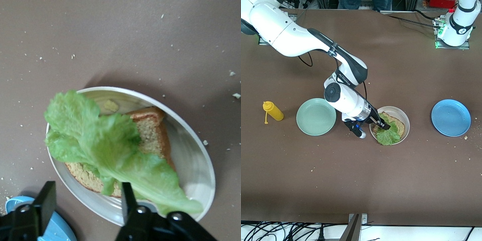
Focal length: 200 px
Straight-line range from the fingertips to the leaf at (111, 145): 4.3 cm.
